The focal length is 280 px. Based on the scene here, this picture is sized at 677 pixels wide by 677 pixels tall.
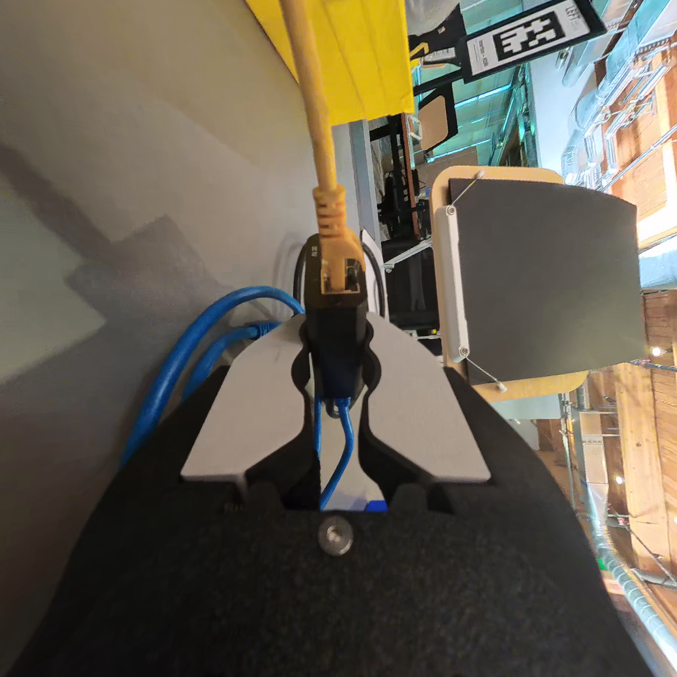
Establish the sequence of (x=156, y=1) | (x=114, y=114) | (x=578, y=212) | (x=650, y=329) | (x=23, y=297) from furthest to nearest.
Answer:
(x=650, y=329)
(x=578, y=212)
(x=156, y=1)
(x=114, y=114)
(x=23, y=297)

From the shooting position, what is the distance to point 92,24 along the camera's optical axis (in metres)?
0.10

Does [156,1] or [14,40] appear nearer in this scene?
[14,40]

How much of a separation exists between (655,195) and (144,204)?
5.68m

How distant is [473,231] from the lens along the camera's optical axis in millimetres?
394

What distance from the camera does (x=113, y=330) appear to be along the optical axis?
0.10 meters

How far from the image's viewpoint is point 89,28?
10.2 centimetres

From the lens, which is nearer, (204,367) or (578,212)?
(204,367)

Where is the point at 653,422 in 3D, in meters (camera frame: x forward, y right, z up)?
(3.999, 4.431, -1.189)

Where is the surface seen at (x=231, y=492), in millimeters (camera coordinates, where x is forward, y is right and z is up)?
(61, -23, -33)

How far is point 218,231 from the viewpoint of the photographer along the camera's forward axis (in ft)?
0.51

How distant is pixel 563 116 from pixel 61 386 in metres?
6.32

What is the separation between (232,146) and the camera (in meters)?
0.17

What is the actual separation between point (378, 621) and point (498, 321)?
42.5 centimetres

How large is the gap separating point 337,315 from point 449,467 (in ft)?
0.17

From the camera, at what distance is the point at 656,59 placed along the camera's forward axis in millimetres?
2968

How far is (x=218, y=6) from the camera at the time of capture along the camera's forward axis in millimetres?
173

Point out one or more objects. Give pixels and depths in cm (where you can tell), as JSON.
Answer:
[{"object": "chair", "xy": [542, 278], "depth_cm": 42.5}, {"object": "switch", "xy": [335, 304], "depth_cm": 9.0}, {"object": "yellow plug", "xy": [337, 252], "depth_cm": 8.7}, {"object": "blue ethernet cord", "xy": [176, 363]}]
